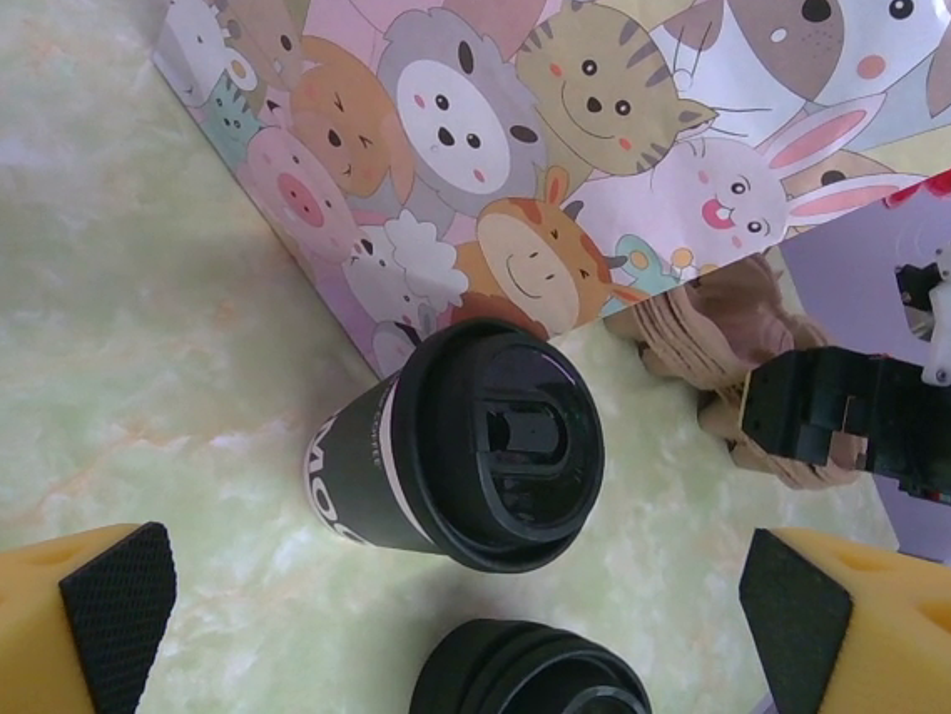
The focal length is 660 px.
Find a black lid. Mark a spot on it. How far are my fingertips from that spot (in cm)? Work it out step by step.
Where the fingertips would meet: at (455, 517), depth ≈ 9.5 cm
Black lid: at (512, 442), depth ≈ 21.2 cm
Ahead = object depth − fingertip depth = 21.2 − 9.5 = 11.7 cm
Right of the fingertips ≈ 2.0 cm
Down from the fingertips ≈ 1.2 cm
Straight-line distance = √(ahead² + right² + down²) = √(11.7² + 2.0² + 1.2²) = 11.9 cm
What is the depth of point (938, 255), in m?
0.349
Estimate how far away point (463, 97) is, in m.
0.215
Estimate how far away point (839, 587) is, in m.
0.073
